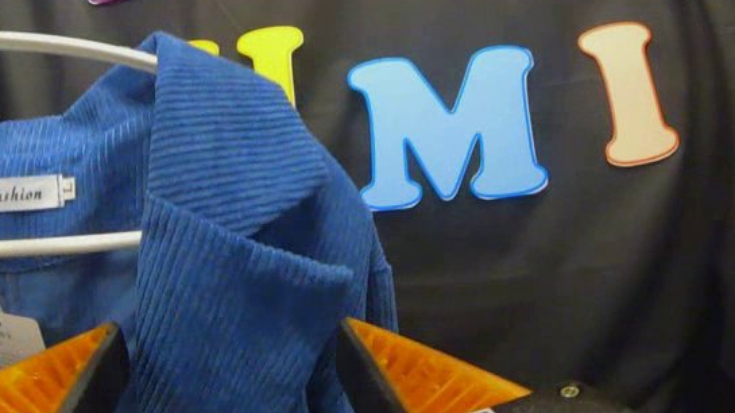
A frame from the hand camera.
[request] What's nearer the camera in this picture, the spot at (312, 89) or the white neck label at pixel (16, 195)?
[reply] Should be the white neck label at pixel (16, 195).
